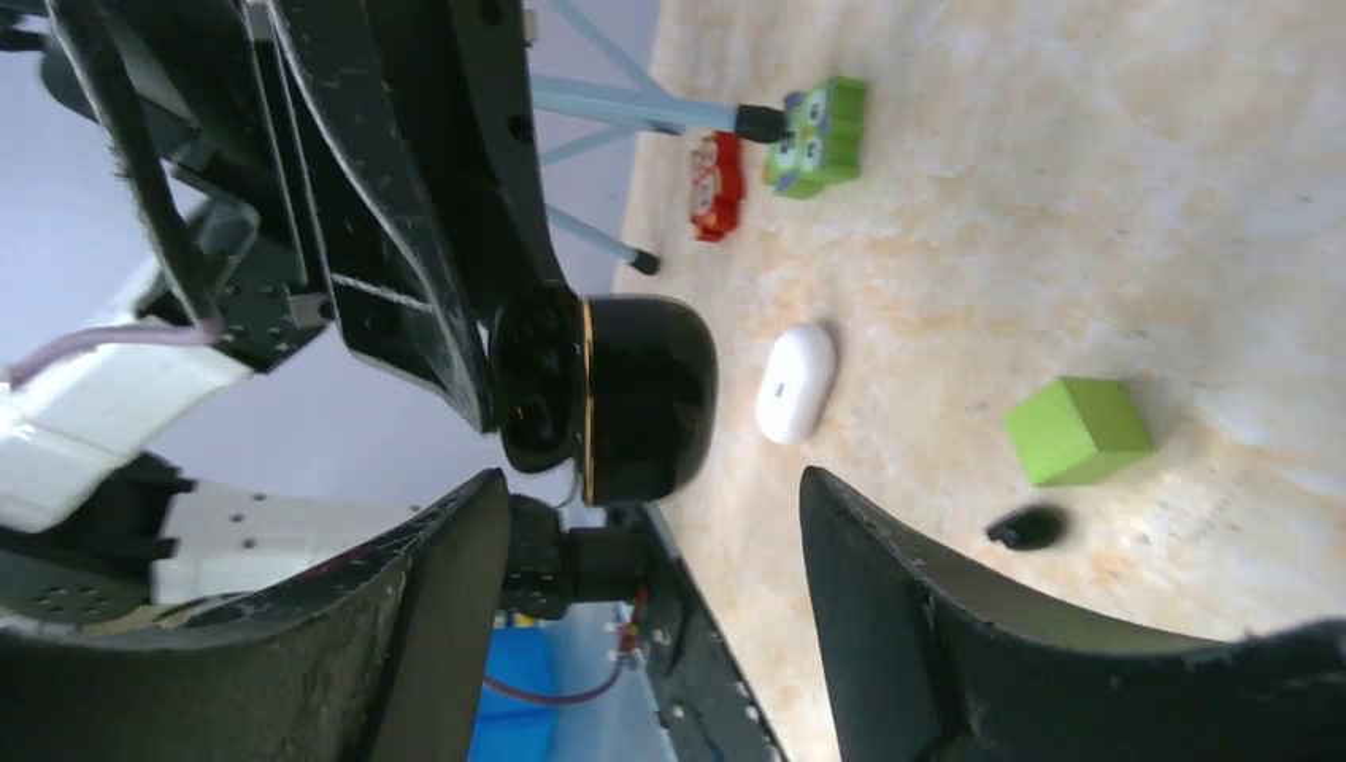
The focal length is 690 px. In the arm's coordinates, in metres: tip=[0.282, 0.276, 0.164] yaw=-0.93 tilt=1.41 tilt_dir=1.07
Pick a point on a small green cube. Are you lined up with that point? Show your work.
Small green cube: pixel (1076, 429)
Going straight down, the gripper lands at: (1125, 503)
Gap right in the image: about 0.008 m, after correcting for the viewing angle (in raw pixels, the point is left of the landing spot)
Gap up in the image: about 0.019 m
Image right, in the arm's axes = (cos(yaw), sin(yaw)) = (cos(-0.93), sin(-0.93)) = (0.598, -0.802)
Image up, in the arm's axes = (-sin(yaw), cos(yaw)) = (0.802, 0.598)
Move = gap right * image right + gap up * image up = 0.008 * (0.598, -0.802) + 0.019 * (0.802, 0.598) = (0.020, 0.005) m
Target = tip + move = (0.282, 0.276) + (0.020, 0.005) = (0.302, 0.281) m
Length of the move = sqrt(0.020^2 + 0.005^2) = 0.021 m
Lined up (within 0.02 m)? 0.021 >= 0.02, so no
